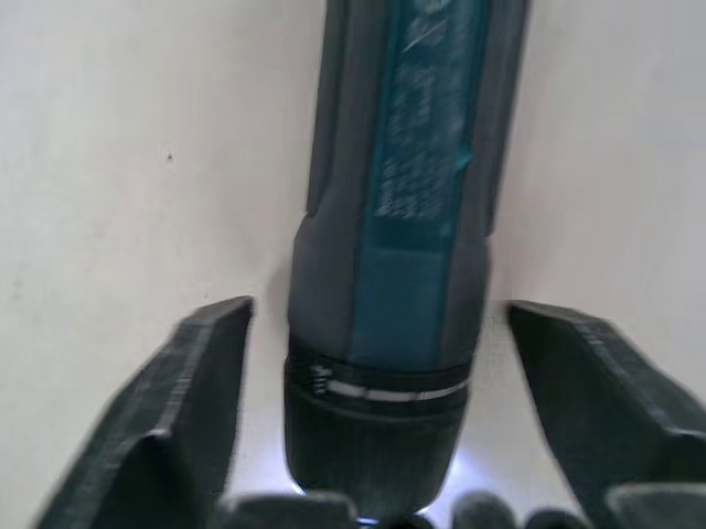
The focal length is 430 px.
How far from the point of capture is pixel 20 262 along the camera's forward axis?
0.109 metres

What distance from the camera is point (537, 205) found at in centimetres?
8.9

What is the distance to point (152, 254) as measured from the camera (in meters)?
0.105

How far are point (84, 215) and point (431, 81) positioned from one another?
8.8cm

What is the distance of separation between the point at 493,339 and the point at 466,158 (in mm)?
45

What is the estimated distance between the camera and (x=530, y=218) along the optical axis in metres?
0.090

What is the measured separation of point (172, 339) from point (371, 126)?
0.049 metres

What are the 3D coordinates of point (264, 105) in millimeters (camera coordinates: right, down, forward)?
(-19, -33, 93)

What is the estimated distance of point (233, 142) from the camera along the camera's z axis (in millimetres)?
96

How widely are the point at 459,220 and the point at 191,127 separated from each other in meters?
0.063

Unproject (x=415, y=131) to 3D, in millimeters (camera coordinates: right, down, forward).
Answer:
(10, -21, 70)

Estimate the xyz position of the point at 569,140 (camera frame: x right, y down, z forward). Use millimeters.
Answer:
(43, -24, 86)

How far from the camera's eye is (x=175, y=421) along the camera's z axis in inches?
2.37

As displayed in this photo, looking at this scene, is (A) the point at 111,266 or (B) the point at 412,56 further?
(A) the point at 111,266

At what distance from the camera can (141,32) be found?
0.307 feet

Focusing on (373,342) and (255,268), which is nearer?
(373,342)

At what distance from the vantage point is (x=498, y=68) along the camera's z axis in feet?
0.239

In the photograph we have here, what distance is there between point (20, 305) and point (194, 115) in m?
0.069

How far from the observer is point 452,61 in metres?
0.069

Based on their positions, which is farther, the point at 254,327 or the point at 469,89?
the point at 254,327

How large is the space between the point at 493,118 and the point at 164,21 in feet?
0.235
